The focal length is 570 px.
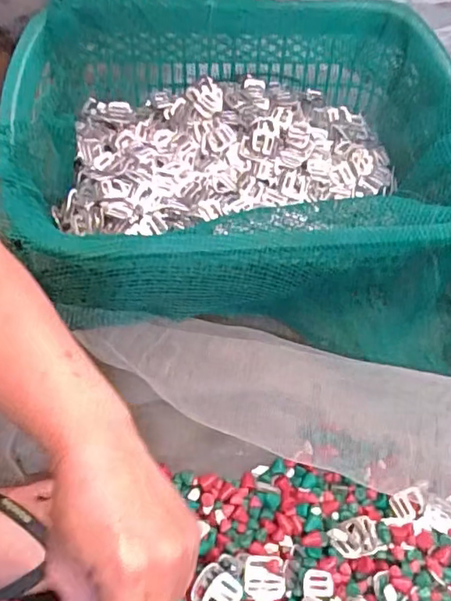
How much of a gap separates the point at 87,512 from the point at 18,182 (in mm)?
317

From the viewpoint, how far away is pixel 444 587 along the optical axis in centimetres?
46.4

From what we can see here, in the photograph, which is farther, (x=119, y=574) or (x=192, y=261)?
(x=192, y=261)

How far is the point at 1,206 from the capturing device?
0.48 meters

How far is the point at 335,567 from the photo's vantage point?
0.48 metres

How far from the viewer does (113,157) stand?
0.61m

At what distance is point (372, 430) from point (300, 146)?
0.33 m

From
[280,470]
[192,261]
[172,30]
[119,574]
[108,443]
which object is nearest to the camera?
[119,574]

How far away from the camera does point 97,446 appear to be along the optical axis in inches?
12.57

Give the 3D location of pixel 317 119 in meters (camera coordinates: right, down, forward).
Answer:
(0.113, -0.222, 0.694)

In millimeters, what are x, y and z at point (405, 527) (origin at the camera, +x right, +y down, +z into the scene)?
(159, 201, 487)

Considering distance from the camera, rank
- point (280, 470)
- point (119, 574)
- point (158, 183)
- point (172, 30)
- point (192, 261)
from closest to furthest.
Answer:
1. point (119, 574)
2. point (192, 261)
3. point (280, 470)
4. point (158, 183)
5. point (172, 30)

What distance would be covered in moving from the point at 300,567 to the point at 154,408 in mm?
193

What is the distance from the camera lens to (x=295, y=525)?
506mm

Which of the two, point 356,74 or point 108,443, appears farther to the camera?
point 356,74

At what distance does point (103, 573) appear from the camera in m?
0.27

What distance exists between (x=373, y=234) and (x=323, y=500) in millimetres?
251

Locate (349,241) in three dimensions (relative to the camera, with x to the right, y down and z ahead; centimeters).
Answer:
(10.9, -5.2, 49.2)

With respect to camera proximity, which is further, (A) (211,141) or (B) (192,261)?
(A) (211,141)

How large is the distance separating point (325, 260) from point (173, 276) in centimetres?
13.5

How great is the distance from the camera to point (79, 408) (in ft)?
1.06

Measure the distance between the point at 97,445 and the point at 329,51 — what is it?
588mm

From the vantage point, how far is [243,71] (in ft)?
2.35
